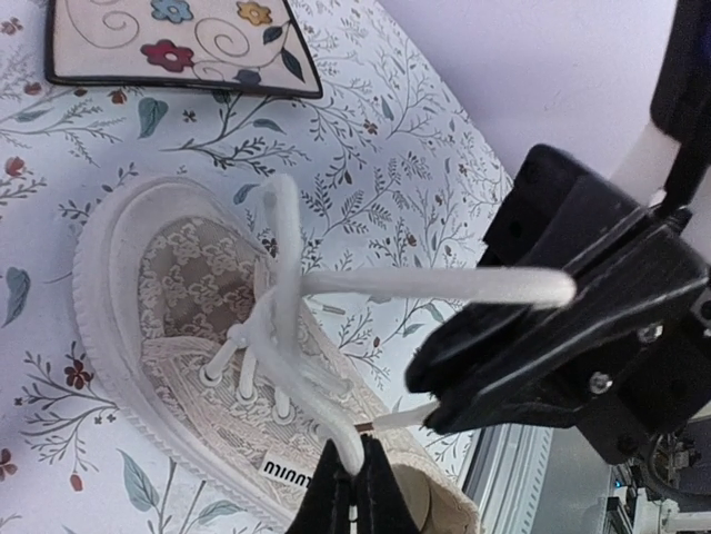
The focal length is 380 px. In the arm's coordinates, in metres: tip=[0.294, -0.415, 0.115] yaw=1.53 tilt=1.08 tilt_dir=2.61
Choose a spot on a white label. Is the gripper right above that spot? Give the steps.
White label: pixel (278, 467)
Going straight down, the gripper lands at: (263, 444)
Error right in the picture ≈ 0.006 m
Error up in the picture ≈ -0.009 m
Picture right, in the arm's axes = (cos(yaw), sin(yaw)) = (cos(1.53), sin(1.53)) = (0.041, 0.999)
Picture up, in the arm's axes = (-sin(yaw), cos(yaw)) = (-0.999, 0.041)
Move = error right * picture right + error up * picture up = 0.006 * (0.041, 0.999) + (-0.009) * (-0.999, 0.041) = (0.009, 0.006) m
Goal = tip + move = (0.294, -0.415) + (0.009, 0.006) = (0.303, -0.409) m
Length of the move = sqrt(0.009^2 + 0.006^2) = 0.011 m
Lined up (within 0.02 m)? 0.011 < 0.02, so yes
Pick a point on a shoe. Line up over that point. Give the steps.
Shoe: pixel (171, 272)
Going straight down, the gripper lands at: (263, 444)
Error right in the picture ≈ -0.041 m
Error up in the picture ≈ 0.063 m
Picture right, in the arm's axes = (cos(yaw), sin(yaw)) = (cos(1.53), sin(1.53)) = (0.041, 0.999)
Picture up, in the arm's axes = (-sin(yaw), cos(yaw)) = (-0.999, 0.041)
Move = error right * picture right + error up * picture up = -0.041 * (0.041, 0.999) + 0.063 * (-0.999, 0.041) = (-0.065, -0.038) m
Goal = tip + move = (0.294, -0.415) + (-0.065, -0.038) = (0.229, -0.453) m
Length of the move = sqrt((-0.065)^2 + (-0.038)^2) = 0.075 m
Lined up before moving (within 0.02 m)? 0.075 >= 0.02, so no
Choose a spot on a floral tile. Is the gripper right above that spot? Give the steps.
Floral tile: pixel (246, 47)
Going straight down, the gripper lands at: (263, 444)
Error right in the picture ≈ -0.028 m
Error up in the picture ≈ 0.269 m
Picture right, in the arm's axes = (cos(yaw), sin(yaw)) = (cos(1.53), sin(1.53)) = (0.041, 0.999)
Picture up, in the arm's axes = (-sin(yaw), cos(yaw)) = (-0.999, 0.041)
Move = error right * picture right + error up * picture up = -0.028 * (0.041, 0.999) + 0.269 * (-0.999, 0.041) = (-0.270, -0.017) m
Goal = tip + move = (0.294, -0.415) + (-0.270, -0.017) = (0.024, -0.432) m
Length of the move = sqrt((-0.270)^2 + (-0.017)^2) = 0.271 m
Lined up (within 0.02 m)? 0.271 >= 0.02, so no
